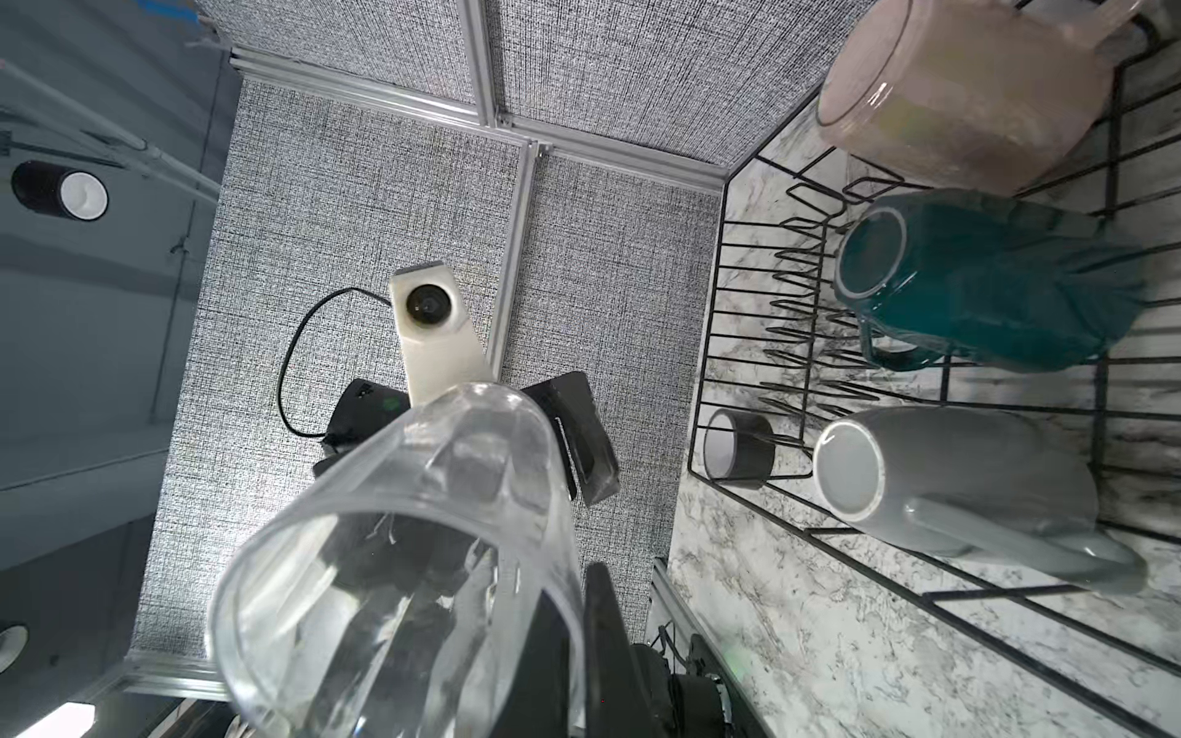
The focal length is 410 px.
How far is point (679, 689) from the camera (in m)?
0.51
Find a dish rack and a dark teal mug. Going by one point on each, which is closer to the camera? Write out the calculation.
Dish rack: pixel (781, 357), depth ≈ 53.6 cm
Dark teal mug: pixel (994, 280), depth ≈ 20.1 cm
Compare the depths: 20.1 < 53.6
Closer to the camera: dark teal mug
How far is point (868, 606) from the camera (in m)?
0.35
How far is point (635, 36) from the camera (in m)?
0.58
